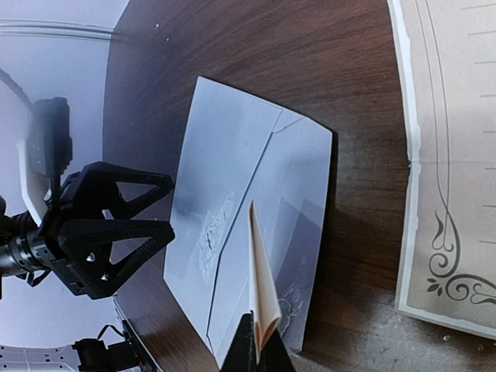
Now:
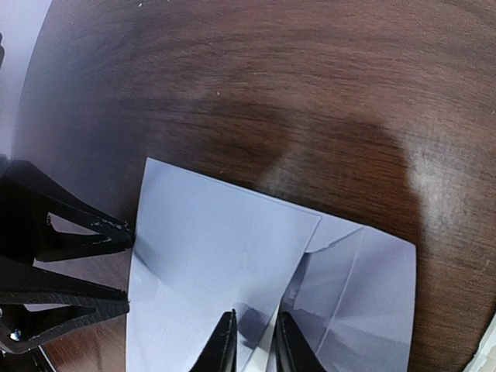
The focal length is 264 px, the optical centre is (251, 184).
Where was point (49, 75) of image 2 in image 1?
[121, 110]
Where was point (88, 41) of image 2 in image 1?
[143, 75]
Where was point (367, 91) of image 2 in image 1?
[279, 29]
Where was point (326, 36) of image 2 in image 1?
[256, 12]
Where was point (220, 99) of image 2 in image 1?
[217, 72]
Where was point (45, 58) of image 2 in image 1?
[115, 100]
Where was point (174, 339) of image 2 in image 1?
[217, 245]
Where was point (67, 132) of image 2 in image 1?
[141, 140]
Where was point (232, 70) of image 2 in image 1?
[219, 54]
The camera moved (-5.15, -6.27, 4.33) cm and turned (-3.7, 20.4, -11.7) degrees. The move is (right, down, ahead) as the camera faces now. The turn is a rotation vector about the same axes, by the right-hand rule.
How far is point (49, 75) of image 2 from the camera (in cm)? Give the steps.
Same point in image 1: (121, 110)
Lens distortion: too large to triangulate
Depth by eye ≈ 24.2 cm
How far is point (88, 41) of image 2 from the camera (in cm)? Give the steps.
Same point in image 1: (143, 75)
Lens distortion: too large to triangulate
Depth by eye ≈ 18.7 cm
